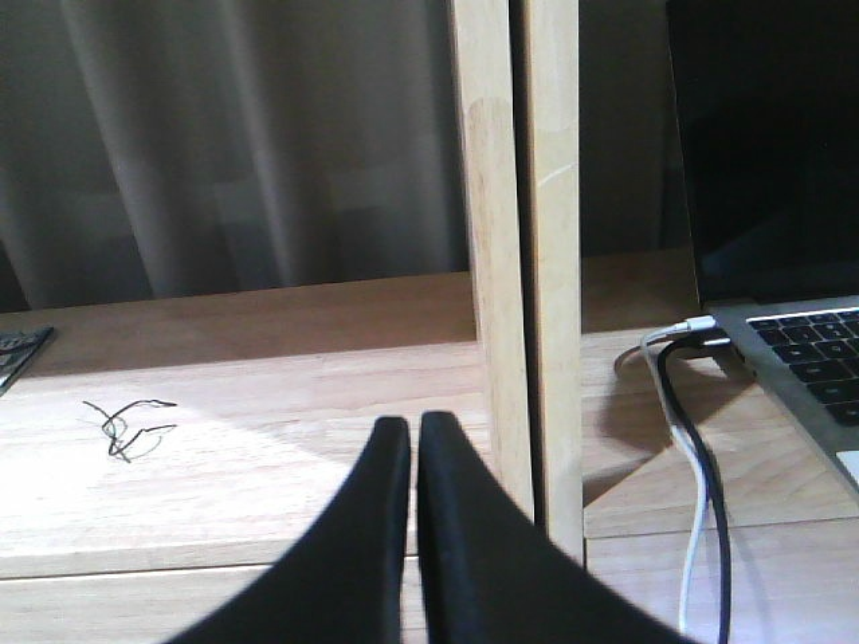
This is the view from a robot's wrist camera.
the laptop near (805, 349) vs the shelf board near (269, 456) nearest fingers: shelf board
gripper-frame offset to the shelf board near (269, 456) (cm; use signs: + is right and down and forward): (-8.1, 15.8, 22.5)
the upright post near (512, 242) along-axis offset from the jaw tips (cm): 14.8
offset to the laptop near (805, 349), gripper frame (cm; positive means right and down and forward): (23.8, 10.6, 25.5)
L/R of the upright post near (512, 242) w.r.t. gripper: right
